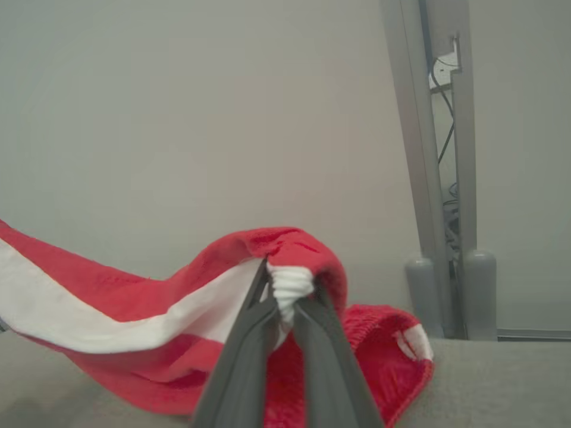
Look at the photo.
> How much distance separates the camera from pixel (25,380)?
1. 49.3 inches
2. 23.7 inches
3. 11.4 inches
3.
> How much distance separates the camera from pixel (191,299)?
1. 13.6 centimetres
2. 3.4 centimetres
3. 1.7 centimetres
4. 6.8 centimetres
1.
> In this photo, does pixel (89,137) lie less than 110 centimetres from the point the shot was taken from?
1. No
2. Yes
2.
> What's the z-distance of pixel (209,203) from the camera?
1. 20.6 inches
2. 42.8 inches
1.
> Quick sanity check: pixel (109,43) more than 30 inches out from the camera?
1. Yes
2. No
2.
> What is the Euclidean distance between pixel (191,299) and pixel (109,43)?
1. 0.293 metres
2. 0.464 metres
2.
